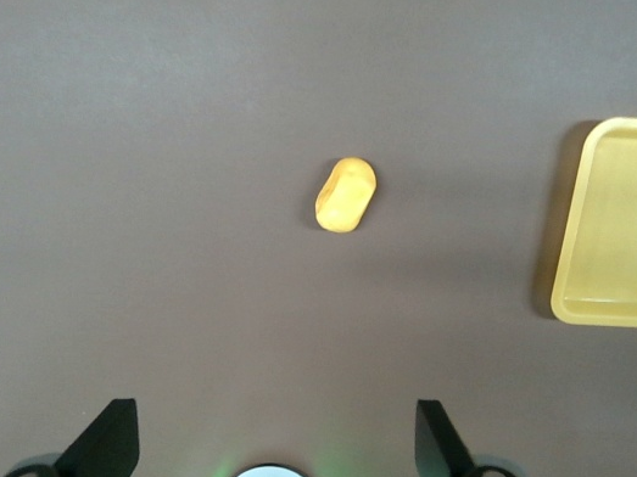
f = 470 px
the spot at pixel (x=28, y=152)-the spot at pixel (x=616, y=448) closer to camera:
The spot at pixel (x=28, y=152)
range to the spot at pixel (x=492, y=331):
25.9 inches
the spot at pixel (x=132, y=67) camera distance:
22.5 inches
the spot at pixel (x=468, y=147) to the spot at pixel (x=616, y=448) straight line:
20.3 inches
the spot at pixel (x=468, y=147) camera range:
23.4 inches
d(the spot at pixel (x=492, y=331), the spot at pixel (x=132, y=67)):
23.0 inches
measured distance the spot at pixel (x=28, y=152) to the spot at pixel (x=272, y=91):
12.9 inches
